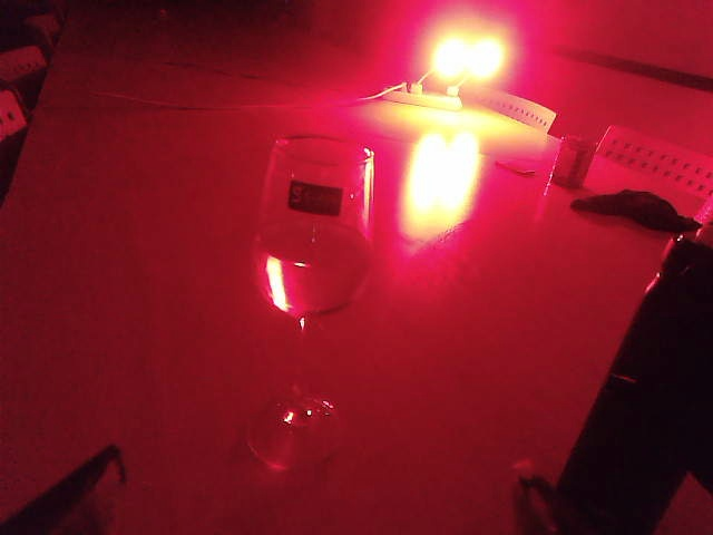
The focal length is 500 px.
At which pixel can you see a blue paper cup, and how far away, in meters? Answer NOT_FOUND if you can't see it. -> NOT_FOUND
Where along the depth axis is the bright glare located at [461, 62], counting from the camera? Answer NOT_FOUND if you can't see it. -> 1.681 m or so.
